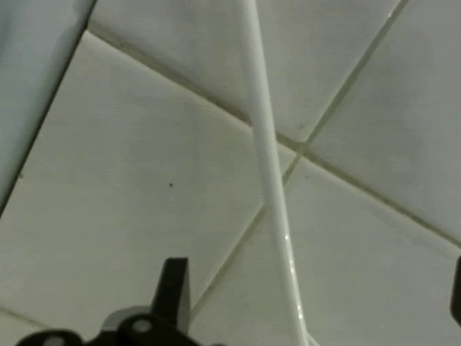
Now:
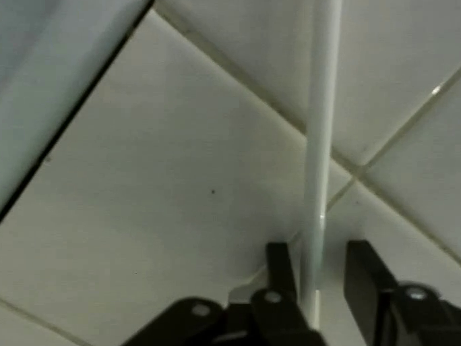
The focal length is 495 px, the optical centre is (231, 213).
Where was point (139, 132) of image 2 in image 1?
[97, 141]
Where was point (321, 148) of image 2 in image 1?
[266, 132]
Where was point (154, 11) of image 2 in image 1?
[89, 32]
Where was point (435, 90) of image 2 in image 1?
[356, 64]
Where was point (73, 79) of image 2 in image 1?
[32, 103]
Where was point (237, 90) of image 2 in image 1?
[176, 91]
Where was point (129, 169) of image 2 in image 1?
[95, 175]
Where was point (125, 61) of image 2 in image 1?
[74, 80]
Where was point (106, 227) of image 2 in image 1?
[84, 231]
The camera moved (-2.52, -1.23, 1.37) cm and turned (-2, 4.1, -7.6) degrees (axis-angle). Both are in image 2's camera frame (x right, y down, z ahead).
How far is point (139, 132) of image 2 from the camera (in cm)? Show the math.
Same point in image 1: (97, 141)
Lens distortion: small
With the camera's turn undone = (97, 141) rotated by (2, -4.1, 7.6) degrees = (70, 102)
Shift in x = 70 - 139 = -69 px
Pixels from centre = 70 - 231 = -161 px
Depth = (focal length * move right - pixels from centre * move ahead) / shift = (495 * (-2.52) - (-161) * 1.37) / (-69) = (-1247.4 - (-220.57)) / (-69) = -1026.83 / (-69) = 14.9 cm
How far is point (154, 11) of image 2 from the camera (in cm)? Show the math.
Same point in image 1: (89, 32)
Lens distortion: small
With the camera's turn undone = (89, 32) rotated by (2, -4.1, 7.6) degrees = (75, -12)
Shift in x = 75 - 154 = -79 px
Pixels from centre = 75 - 231 = -156 px
Depth = (focal length * move right - pixels from centre * move ahead) / shift = (495 * (-2.52) - (-156) * 1.37) / (-79) = (-1247.4 - (-213.72)) / (-79) = -1033.68 / (-79) = 13.1 cm
